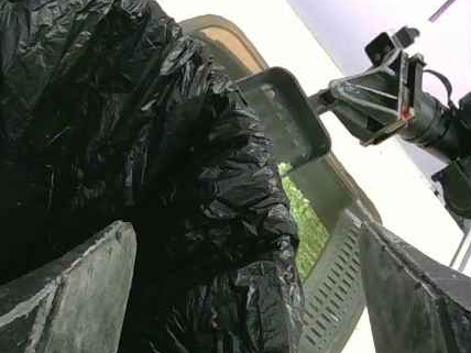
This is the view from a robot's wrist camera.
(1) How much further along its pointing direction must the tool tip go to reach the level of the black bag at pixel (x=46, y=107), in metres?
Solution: around 0.074 metres
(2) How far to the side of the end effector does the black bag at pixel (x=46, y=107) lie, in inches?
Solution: 3.4 inches to the left
